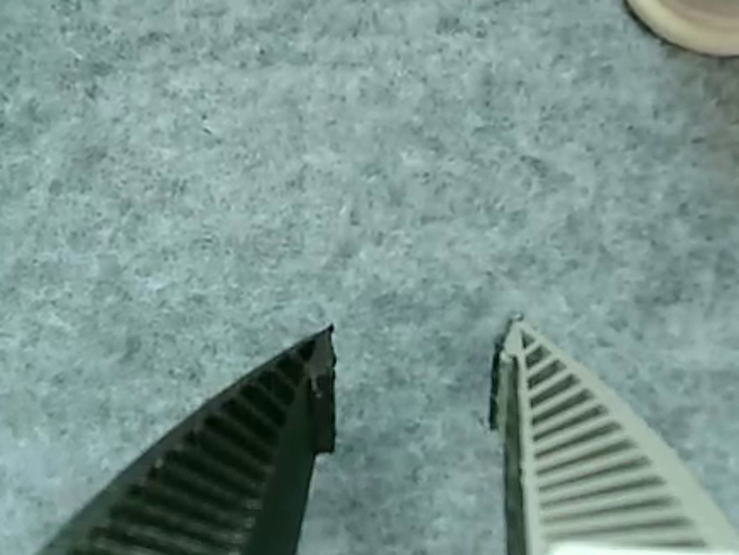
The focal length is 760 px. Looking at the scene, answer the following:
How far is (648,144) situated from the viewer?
122 millimetres

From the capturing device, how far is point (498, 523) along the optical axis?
12.5 cm

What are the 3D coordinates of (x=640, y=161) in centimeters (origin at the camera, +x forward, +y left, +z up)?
(12.2, -4.4, 1.9)

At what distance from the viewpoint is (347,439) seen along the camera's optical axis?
0.128 meters

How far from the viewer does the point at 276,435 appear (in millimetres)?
100

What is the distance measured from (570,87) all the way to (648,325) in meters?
0.041

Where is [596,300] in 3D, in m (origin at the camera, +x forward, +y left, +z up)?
(0.123, -0.037, -0.004)

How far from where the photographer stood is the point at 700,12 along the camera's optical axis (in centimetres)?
11.7

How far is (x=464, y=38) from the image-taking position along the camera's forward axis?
12.7 cm

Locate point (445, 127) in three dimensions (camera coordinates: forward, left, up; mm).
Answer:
(127, -13, 25)

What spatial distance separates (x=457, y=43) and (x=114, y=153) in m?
0.063

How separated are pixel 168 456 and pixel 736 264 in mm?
89

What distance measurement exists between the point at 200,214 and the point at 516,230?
0.054m

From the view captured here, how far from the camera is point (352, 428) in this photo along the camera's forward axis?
0.421 ft

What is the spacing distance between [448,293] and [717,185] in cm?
4.6

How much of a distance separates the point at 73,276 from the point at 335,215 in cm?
4.8

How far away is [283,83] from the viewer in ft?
0.430

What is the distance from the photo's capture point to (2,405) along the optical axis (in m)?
0.138
